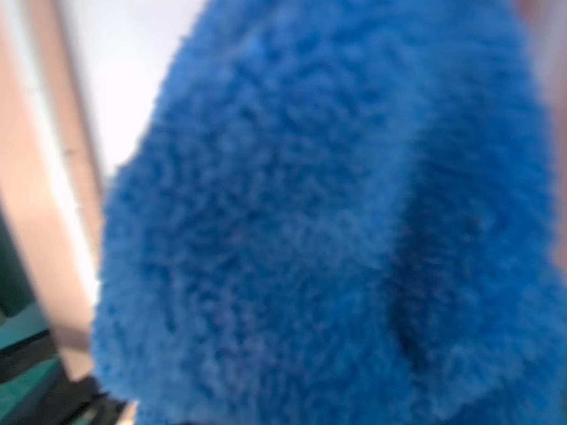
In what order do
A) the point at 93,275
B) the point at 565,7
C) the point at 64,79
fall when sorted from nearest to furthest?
the point at 565,7 → the point at 64,79 → the point at 93,275

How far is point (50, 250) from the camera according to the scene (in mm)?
100

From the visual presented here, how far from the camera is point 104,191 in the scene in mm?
97

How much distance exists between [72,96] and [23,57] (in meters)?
0.01

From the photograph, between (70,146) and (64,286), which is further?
(64,286)

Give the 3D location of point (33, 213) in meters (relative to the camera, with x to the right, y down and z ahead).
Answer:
(-0.074, 0.001, 0.094)

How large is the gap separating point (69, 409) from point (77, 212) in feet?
0.21

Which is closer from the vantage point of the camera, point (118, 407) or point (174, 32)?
point (174, 32)

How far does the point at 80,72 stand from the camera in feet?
0.26

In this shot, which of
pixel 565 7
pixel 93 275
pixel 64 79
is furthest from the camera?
pixel 93 275

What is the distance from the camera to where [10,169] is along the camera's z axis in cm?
8.6

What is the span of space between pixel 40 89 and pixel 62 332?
0.08 meters

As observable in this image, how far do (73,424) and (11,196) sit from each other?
0.07m

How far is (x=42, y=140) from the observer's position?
0.262 feet

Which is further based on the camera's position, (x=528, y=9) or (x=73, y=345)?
(x=73, y=345)

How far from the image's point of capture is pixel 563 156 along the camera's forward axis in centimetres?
6.6

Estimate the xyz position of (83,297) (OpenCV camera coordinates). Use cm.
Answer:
(-6.9, 2.7, 10.7)

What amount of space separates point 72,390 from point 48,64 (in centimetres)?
9.6

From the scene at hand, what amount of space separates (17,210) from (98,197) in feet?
0.08

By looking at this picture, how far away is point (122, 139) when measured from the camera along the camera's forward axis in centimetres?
8.6

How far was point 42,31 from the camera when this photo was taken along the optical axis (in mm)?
71

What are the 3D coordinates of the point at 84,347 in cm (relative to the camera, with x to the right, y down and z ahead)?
(-7.3, 4.7, 11.3)

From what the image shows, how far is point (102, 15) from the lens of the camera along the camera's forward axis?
7.2cm
